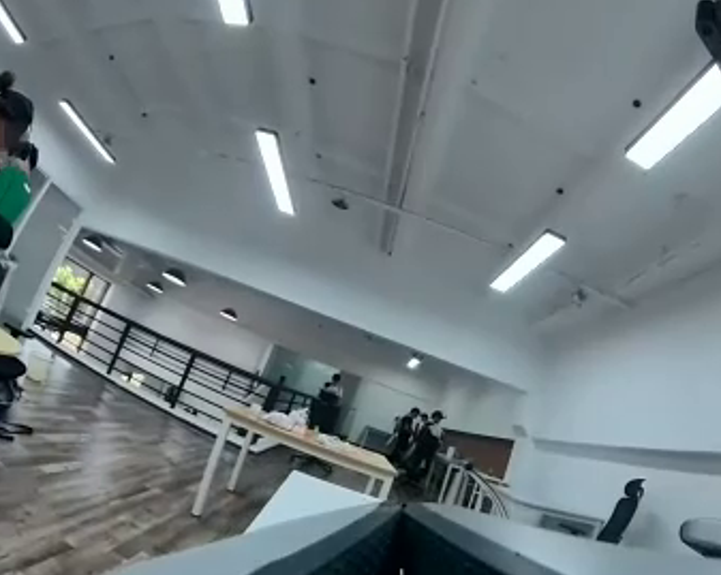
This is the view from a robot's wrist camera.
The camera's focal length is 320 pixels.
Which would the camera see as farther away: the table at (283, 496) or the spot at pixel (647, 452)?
the spot at pixel (647, 452)
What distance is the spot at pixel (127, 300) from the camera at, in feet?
approx. 16.9 feet
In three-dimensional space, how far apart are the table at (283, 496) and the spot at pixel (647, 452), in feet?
approx. 10.0 feet
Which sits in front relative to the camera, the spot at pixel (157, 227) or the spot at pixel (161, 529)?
the spot at pixel (161, 529)
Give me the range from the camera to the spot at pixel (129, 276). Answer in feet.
approx. 17.1 feet
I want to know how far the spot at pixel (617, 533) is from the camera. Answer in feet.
approx. 4.9 feet
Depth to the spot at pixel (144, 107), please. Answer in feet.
approx. 13.7 feet
